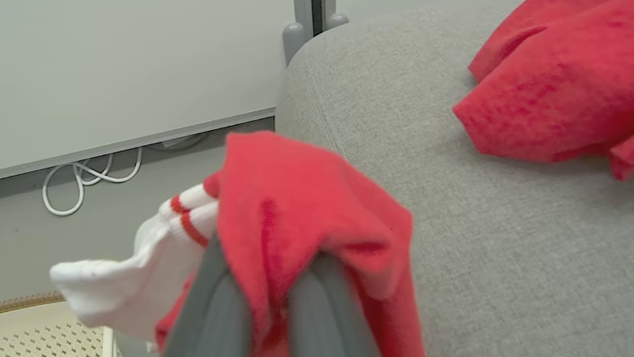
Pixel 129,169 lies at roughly 33.4 inches from the camera.
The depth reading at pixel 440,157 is 11.7 inches.
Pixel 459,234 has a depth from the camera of 10.0 inches.
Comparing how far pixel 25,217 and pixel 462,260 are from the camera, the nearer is pixel 462,260.
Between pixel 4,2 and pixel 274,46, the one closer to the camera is pixel 4,2.
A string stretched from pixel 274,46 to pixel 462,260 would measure 23.7 inches.
